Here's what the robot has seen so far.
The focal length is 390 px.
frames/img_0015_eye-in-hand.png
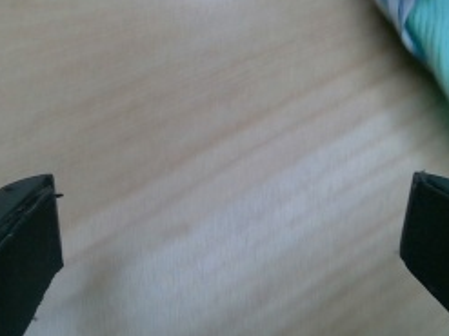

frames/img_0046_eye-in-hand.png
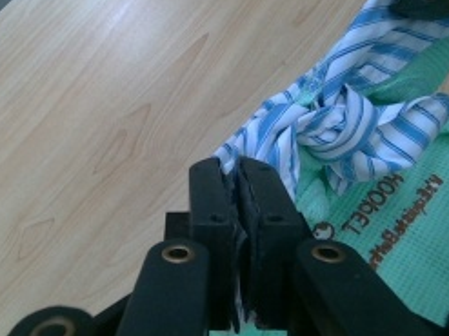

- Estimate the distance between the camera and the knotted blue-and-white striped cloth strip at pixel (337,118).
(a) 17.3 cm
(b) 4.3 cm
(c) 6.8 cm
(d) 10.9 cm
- d
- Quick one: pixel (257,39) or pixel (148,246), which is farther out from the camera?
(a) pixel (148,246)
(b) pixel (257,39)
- b
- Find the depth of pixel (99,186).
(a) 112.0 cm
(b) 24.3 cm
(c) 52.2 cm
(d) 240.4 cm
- b
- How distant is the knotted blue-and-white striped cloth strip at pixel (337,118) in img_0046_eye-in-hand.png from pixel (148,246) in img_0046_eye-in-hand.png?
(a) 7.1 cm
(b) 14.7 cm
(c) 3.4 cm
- b
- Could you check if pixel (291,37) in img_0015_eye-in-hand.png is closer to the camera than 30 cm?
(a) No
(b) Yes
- b
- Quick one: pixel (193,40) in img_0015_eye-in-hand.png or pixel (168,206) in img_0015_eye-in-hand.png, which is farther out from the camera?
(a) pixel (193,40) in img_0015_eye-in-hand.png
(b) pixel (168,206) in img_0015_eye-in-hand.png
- a
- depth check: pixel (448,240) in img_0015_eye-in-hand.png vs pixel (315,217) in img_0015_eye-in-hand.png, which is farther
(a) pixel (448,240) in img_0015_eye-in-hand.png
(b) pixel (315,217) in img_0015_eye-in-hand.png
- b
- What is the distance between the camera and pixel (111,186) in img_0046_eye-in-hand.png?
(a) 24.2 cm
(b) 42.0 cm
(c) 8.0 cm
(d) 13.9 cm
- a
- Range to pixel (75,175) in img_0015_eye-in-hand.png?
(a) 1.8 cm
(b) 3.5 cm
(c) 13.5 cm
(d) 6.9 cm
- c
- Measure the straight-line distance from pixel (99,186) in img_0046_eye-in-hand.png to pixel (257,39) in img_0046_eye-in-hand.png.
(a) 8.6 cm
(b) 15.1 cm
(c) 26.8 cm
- b
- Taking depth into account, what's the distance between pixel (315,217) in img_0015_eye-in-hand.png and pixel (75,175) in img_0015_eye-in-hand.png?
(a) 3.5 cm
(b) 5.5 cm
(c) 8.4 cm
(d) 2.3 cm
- c
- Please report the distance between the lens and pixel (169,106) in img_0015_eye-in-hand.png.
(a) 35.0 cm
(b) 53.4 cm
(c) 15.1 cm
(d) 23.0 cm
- c
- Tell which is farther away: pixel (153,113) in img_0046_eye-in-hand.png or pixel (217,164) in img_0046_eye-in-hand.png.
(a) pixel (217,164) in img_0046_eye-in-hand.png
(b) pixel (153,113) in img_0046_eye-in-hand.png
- b
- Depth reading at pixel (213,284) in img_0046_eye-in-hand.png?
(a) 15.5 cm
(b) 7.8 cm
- b
